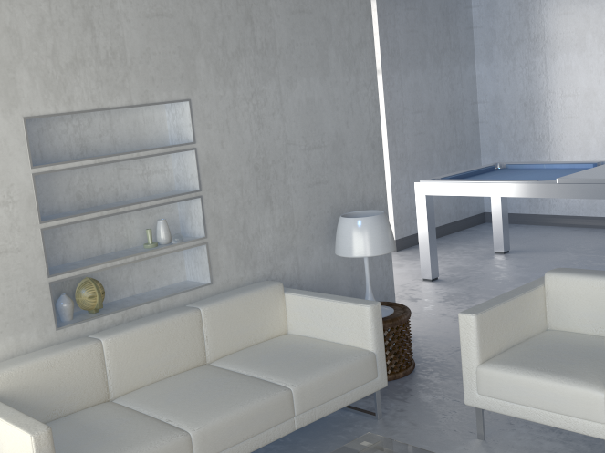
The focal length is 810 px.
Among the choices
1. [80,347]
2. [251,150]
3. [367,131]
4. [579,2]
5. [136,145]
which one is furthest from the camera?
[579,2]

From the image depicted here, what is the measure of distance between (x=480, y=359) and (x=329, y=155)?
172 cm

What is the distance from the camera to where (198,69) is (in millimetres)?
4176

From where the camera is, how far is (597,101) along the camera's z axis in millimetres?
7954

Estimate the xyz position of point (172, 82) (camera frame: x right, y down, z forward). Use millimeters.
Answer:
(-660, -729, 4063)

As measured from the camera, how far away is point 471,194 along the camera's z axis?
20.6 feet

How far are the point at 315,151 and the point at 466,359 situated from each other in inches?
65.4

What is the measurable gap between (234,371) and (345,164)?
1669 mm

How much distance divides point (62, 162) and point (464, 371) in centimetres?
207

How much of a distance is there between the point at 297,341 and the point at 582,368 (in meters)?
1.40

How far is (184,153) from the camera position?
4.25m

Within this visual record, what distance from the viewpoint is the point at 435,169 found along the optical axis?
8.39 m

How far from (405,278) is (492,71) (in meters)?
2.95

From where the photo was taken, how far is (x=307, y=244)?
4.81m

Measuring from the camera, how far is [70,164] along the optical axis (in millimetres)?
3684

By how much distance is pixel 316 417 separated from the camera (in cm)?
372

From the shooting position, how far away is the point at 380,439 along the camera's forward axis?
3392 millimetres

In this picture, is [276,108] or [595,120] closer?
[276,108]

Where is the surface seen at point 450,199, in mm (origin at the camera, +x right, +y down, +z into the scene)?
(1537, -285, 8593)

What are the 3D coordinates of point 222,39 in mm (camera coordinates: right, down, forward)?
(-427, -992, 4280)

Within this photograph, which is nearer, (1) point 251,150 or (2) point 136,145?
(2) point 136,145

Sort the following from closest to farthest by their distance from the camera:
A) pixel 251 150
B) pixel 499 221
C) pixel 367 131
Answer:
pixel 251 150 < pixel 367 131 < pixel 499 221

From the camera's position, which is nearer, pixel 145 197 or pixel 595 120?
pixel 145 197
